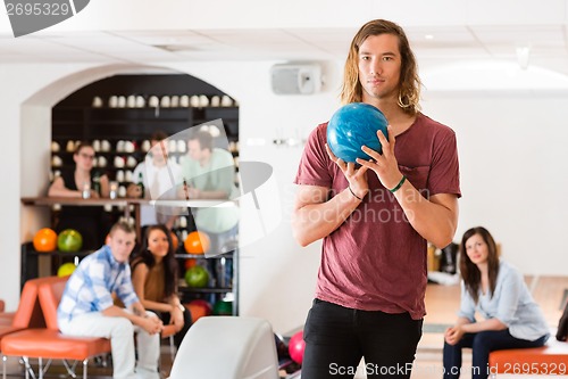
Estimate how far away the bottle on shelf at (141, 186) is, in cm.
867.2
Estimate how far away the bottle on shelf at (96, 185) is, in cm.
871.1
